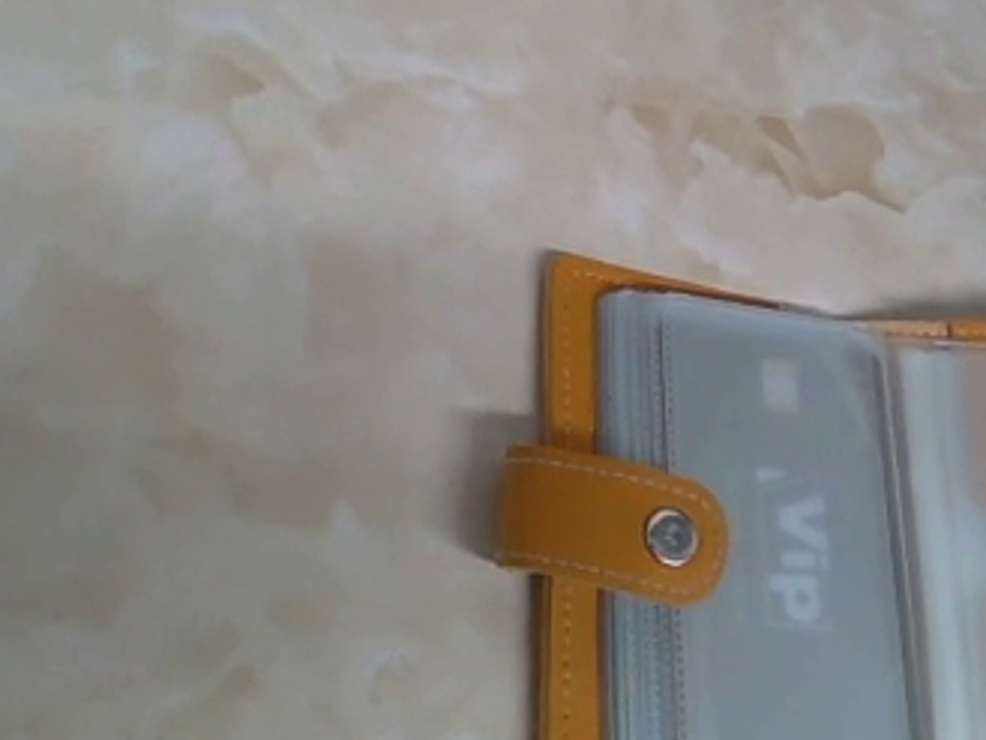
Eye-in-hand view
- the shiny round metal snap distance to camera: 20 cm
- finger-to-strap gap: 11 cm
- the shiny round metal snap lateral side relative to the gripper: Right
